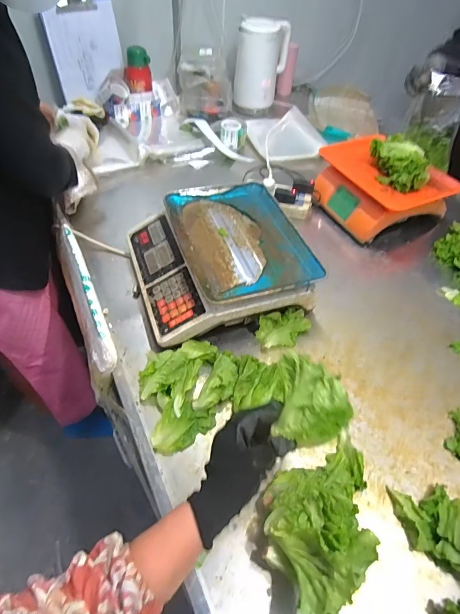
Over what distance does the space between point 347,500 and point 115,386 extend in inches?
14.99

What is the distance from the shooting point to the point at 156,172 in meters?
1.056

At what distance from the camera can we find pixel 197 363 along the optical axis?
25.21 inches

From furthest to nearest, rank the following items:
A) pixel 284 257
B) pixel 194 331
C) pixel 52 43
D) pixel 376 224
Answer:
pixel 52 43, pixel 376 224, pixel 284 257, pixel 194 331

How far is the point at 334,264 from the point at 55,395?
29.85 inches

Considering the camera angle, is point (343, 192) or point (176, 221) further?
point (343, 192)

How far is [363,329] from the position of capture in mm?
729

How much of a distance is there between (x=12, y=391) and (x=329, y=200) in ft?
4.150

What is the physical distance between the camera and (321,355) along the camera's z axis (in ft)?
2.280

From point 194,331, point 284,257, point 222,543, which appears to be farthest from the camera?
point 284,257

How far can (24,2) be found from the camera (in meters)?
0.927

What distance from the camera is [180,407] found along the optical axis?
0.586 m

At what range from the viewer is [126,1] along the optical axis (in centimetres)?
111.4

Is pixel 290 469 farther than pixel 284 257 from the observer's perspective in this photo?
No

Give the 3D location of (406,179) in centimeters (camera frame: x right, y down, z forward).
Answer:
(39.4, -28.5, 82.7)

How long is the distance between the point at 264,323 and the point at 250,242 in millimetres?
162

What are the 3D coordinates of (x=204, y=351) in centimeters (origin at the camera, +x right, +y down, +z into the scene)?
(-4.6, 7.9, 65.3)

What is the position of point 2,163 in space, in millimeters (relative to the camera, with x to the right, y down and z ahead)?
(-392, -247, 638)

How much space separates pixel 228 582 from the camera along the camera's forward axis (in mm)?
465

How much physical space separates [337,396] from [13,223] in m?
0.647

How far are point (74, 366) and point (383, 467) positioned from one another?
2.377ft

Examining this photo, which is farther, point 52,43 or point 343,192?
point 52,43

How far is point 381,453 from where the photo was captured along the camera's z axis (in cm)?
58.3
